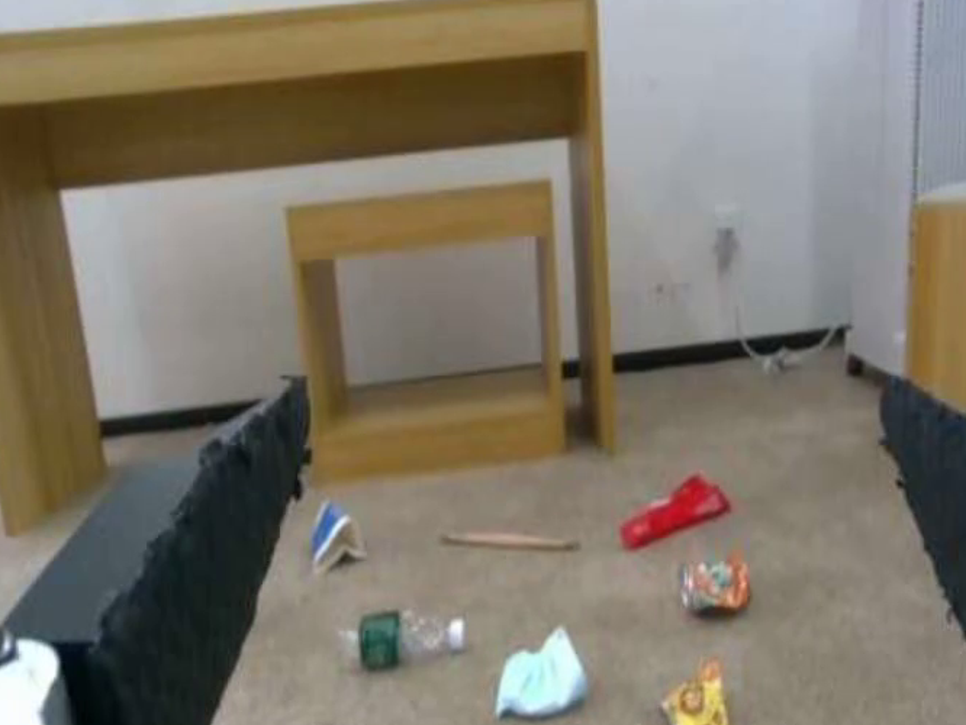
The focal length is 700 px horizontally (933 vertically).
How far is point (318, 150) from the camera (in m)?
1.801
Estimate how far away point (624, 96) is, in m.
2.163
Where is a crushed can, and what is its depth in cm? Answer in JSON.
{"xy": [717, 586], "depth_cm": 101.8}
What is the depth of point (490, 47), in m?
1.491
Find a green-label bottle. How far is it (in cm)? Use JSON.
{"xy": [403, 638], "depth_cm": 99.2}
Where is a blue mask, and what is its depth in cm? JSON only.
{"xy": [541, 677], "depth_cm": 88.2}
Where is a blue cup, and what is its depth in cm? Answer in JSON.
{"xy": [335, 534], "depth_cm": 124.8}
